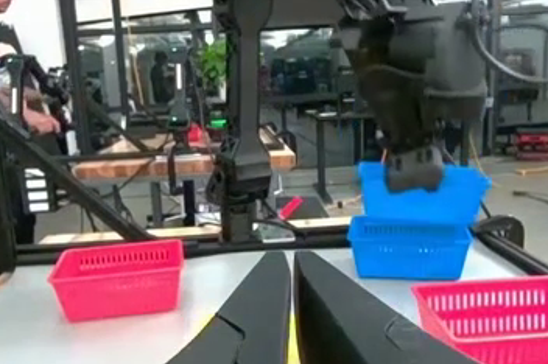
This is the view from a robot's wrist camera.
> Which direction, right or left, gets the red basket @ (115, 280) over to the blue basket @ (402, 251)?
Right.
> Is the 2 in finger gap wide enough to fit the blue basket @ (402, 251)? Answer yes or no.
No.
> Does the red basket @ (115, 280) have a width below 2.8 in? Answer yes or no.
No.
